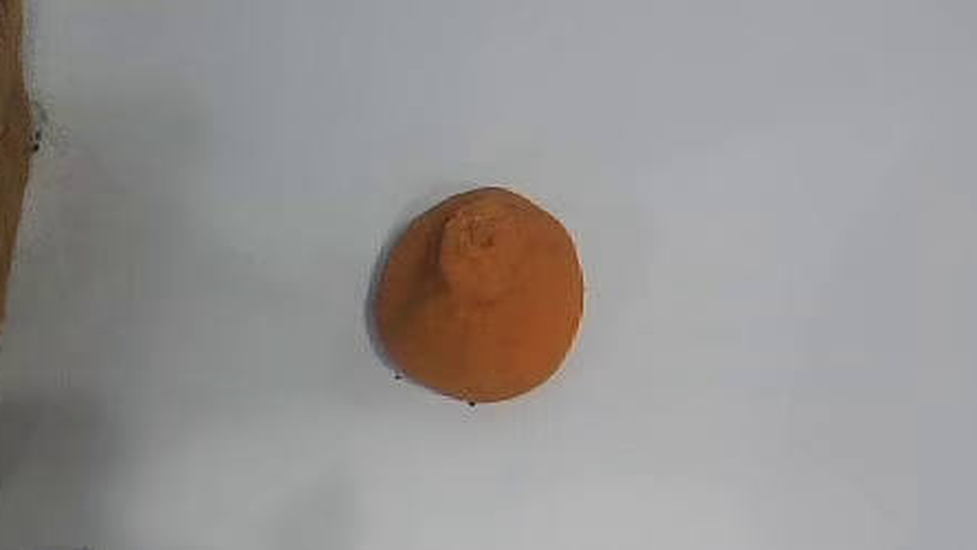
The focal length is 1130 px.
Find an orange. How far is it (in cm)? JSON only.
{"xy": [480, 293], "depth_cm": 37.1}
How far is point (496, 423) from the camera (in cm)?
40.4
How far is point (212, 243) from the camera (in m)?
0.427
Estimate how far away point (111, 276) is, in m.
0.427
